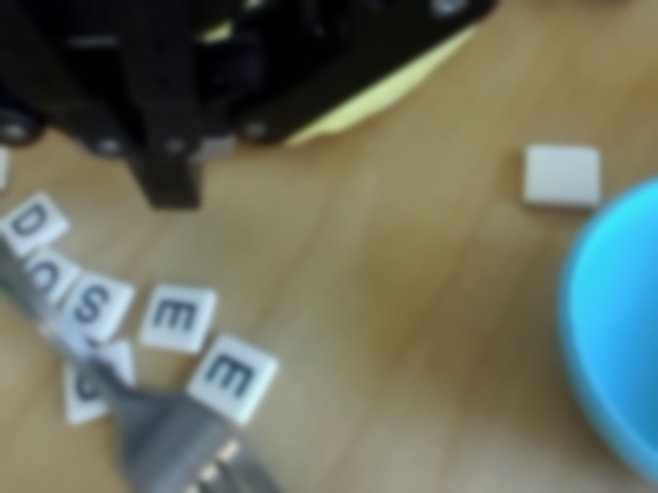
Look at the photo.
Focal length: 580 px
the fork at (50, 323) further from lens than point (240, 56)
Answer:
yes
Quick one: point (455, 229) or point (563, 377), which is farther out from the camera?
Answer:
Point (455, 229) is further.
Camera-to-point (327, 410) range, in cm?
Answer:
Looks like 14.6 cm.
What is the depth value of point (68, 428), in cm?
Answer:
I'd estimate 15.2 cm.
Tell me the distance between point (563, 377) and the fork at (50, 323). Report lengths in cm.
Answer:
Just about 13.5 cm.
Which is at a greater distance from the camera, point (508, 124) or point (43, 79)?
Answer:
Point (508, 124) is farther.
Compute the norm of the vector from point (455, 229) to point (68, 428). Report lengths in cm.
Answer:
roughly 12.0 cm
